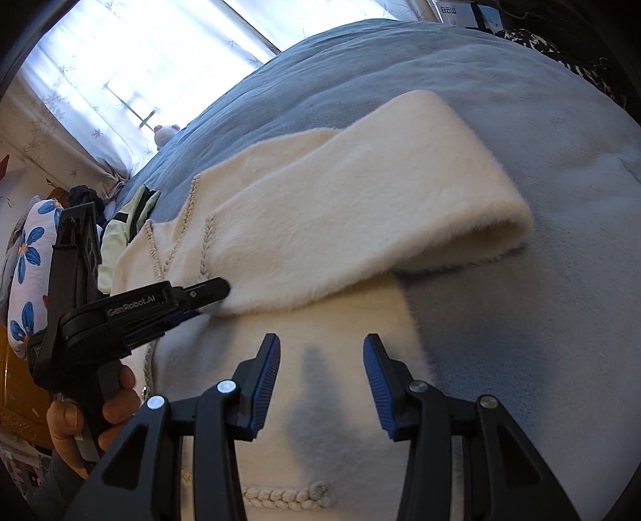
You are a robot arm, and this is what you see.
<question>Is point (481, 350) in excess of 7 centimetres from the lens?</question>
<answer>Yes.</answer>
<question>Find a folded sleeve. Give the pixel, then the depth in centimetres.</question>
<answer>(361, 192), 15.7 centimetres</answer>
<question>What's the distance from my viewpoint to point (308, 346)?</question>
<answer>14.5 centimetres.</answer>
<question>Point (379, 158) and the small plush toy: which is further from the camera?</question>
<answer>The small plush toy.</answer>
